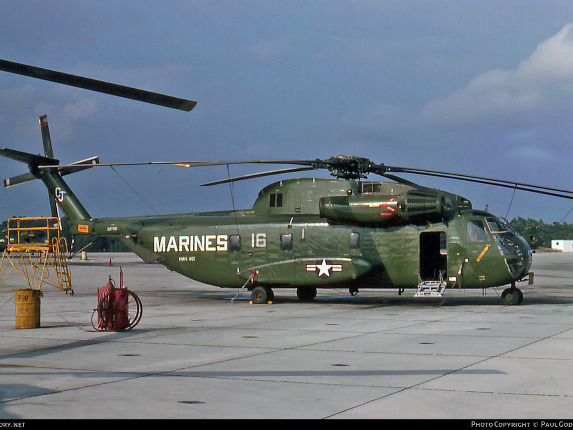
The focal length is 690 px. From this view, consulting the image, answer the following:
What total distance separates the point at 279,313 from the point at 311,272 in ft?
10.0

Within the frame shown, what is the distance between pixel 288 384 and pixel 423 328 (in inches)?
282

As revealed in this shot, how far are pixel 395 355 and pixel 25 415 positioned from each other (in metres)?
6.11

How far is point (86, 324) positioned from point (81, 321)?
69 centimetres

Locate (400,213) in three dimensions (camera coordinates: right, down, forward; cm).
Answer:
(344, -6, 2092)

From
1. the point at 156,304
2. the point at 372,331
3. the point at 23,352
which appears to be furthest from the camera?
the point at 156,304

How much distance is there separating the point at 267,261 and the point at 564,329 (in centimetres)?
1068

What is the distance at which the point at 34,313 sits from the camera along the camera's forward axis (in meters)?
15.4

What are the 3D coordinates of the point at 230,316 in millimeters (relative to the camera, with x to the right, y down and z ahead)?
(-1491, 2695, 18224)

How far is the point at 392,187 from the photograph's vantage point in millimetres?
21854

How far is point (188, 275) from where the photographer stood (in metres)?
24.5

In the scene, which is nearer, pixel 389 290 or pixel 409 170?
pixel 409 170

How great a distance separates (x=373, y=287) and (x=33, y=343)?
39.2 feet

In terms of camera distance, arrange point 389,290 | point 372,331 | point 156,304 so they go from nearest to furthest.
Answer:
point 372,331, point 156,304, point 389,290

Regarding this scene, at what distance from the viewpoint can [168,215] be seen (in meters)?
25.2

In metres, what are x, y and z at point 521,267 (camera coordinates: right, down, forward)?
(7.04, 1.59, 20.72)

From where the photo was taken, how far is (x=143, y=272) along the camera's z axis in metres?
46.2

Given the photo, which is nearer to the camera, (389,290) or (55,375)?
(55,375)

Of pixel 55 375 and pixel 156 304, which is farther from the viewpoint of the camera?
pixel 156 304

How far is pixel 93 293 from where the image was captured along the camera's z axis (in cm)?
2886

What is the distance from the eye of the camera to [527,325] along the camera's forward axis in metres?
15.6

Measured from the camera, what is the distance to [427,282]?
70.8ft

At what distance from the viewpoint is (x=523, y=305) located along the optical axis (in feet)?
70.4
